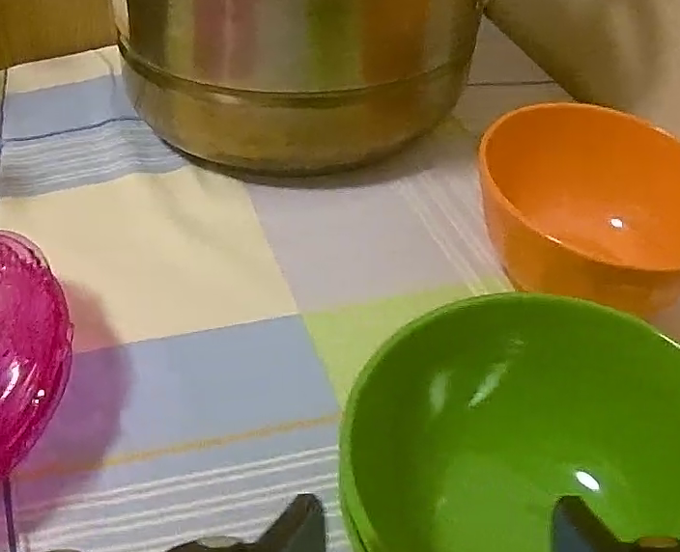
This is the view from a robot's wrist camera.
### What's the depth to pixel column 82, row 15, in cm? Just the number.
58.2

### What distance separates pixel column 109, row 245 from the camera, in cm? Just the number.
42.2

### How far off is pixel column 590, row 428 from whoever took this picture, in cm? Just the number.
27.9

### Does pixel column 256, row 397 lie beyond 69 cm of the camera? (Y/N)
N

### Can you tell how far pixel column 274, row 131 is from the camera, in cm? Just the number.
42.9

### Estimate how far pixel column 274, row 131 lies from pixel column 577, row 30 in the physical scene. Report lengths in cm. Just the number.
31.1

